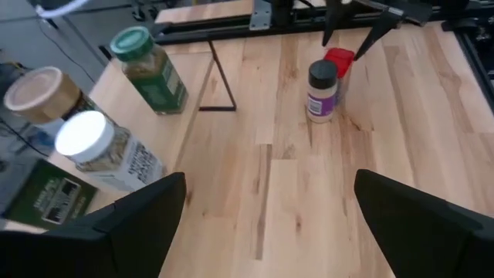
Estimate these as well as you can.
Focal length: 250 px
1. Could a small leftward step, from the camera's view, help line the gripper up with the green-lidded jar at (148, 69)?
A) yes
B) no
A
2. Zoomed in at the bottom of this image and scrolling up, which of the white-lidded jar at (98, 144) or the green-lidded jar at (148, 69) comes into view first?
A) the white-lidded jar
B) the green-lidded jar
A
